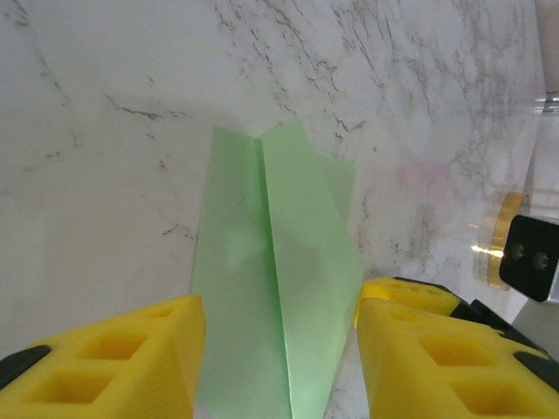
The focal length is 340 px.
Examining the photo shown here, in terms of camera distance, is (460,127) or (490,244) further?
(490,244)

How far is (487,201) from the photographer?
0.431 m

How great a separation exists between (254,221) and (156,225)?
4.4cm

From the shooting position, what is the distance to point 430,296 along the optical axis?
0.194m

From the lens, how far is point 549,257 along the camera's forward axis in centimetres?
17.3

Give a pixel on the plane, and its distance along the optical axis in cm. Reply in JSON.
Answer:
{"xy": [279, 279], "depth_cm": 16.3}

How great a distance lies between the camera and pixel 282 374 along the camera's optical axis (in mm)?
180

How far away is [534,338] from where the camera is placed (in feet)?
0.554

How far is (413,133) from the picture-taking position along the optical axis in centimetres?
24.5

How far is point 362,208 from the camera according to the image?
0.210 metres

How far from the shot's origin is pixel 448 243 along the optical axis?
34.2 centimetres

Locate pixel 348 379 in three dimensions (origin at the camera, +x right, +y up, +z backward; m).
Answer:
(0.049, -0.119, -0.236)

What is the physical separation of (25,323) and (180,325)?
2.04 inches

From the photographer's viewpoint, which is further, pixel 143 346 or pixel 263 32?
pixel 263 32

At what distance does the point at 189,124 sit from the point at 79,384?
84 mm

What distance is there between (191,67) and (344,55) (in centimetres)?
9.0

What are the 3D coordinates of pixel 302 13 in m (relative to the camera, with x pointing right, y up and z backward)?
(0.011, 0.084, -0.147)

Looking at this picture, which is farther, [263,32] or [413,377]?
[263,32]
